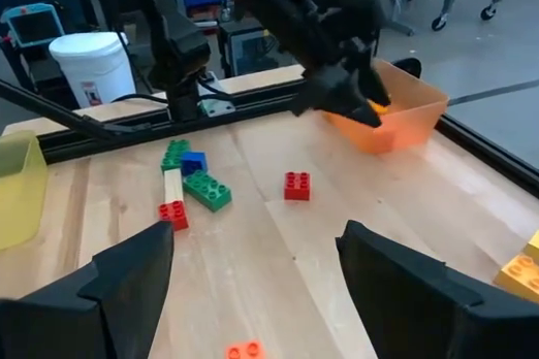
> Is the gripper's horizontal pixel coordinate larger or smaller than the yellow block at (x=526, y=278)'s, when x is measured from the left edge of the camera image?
smaller
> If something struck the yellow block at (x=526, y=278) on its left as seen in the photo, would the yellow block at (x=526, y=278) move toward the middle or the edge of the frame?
the edge
